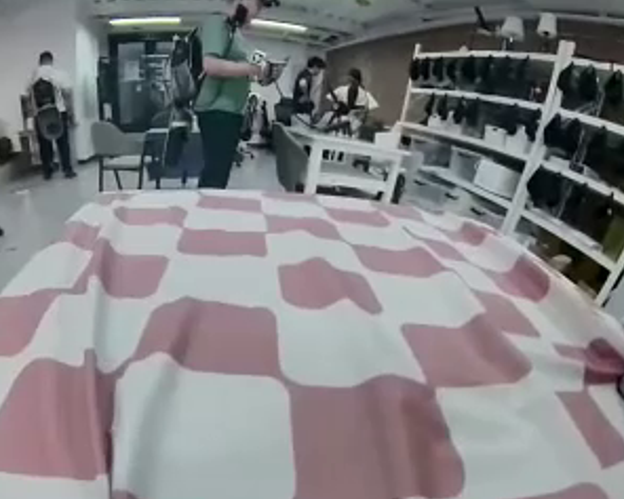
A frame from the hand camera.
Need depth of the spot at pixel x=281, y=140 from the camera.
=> 1.94 m.
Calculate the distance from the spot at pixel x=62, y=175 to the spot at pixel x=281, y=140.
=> 3.83 m.
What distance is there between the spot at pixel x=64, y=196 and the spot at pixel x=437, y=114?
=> 4.14 m.
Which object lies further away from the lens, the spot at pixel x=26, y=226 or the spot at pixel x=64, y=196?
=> The spot at pixel x=64, y=196.
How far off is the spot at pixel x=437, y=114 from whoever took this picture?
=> 3.58 m.
